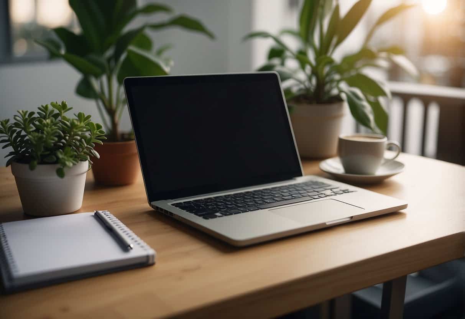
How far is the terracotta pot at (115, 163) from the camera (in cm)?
98.3
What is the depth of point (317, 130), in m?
1.28
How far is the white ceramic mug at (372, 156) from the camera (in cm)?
104.6
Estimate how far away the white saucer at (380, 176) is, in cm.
105.6
